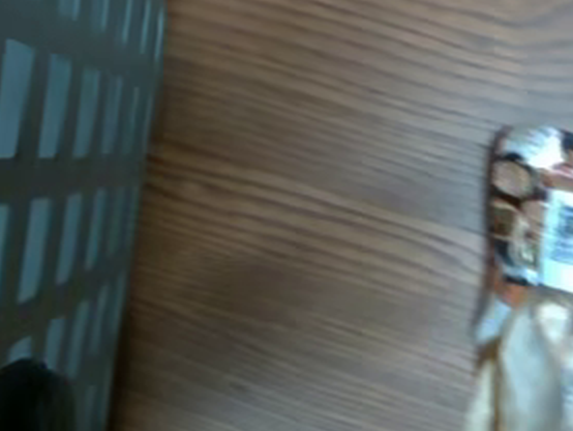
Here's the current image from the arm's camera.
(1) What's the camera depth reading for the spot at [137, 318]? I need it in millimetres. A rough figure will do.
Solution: 332 millimeters
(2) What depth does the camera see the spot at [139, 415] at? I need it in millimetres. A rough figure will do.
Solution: 335 millimeters
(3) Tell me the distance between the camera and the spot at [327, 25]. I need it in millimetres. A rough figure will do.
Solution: 308 millimeters
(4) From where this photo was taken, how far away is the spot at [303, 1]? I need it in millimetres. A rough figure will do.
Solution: 309 millimeters
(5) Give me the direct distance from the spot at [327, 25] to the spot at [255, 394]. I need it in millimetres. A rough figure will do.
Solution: 176 millimeters
